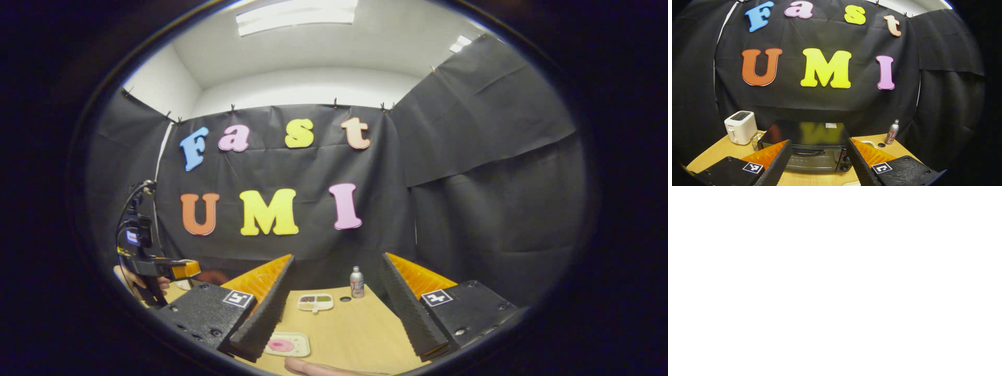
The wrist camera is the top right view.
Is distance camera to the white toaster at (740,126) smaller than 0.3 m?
no
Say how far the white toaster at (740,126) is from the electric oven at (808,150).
Around 0.373 m, point to point.
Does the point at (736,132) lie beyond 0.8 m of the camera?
no
